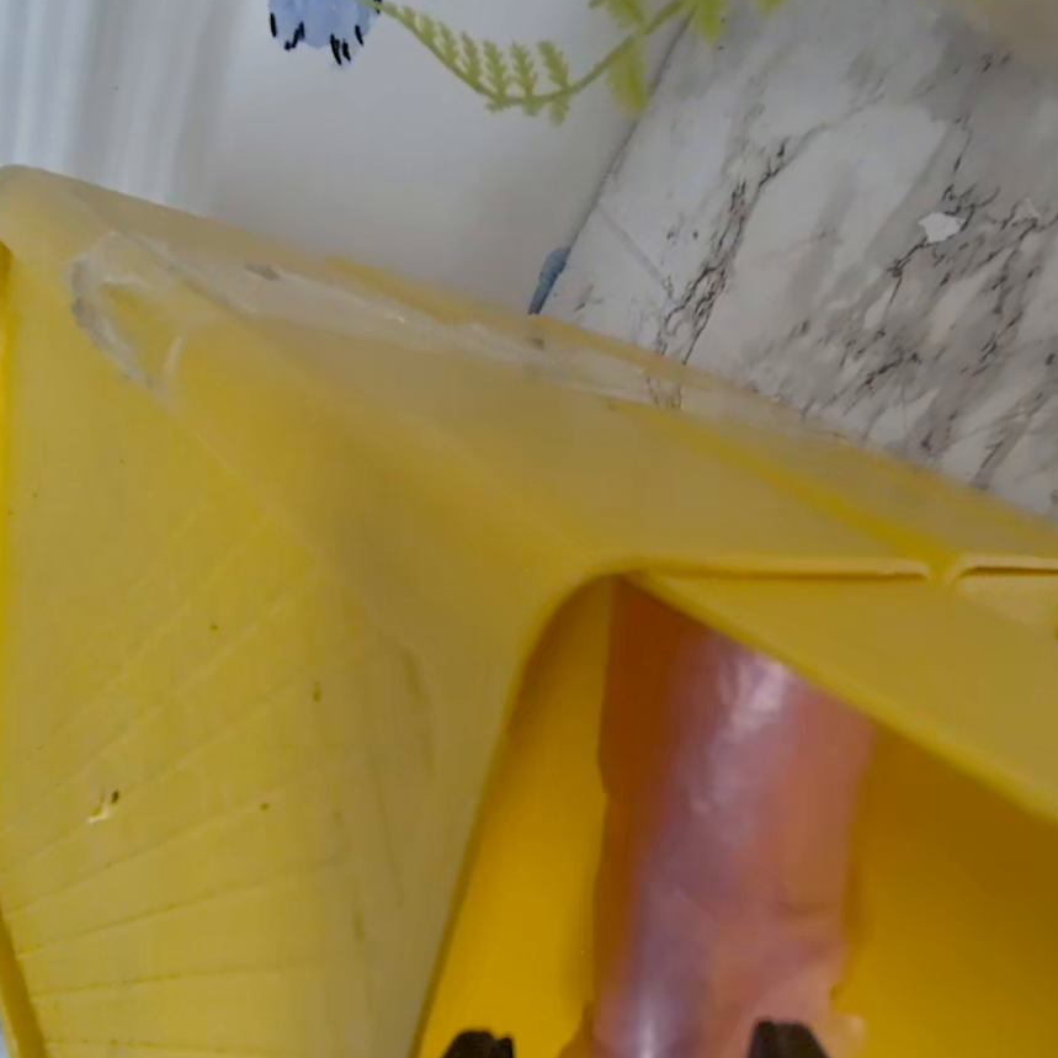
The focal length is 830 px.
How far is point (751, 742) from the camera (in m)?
0.097
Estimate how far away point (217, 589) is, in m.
0.107
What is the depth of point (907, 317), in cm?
27.3
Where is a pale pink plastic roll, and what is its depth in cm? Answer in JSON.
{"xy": [737, 756], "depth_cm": 9.8}
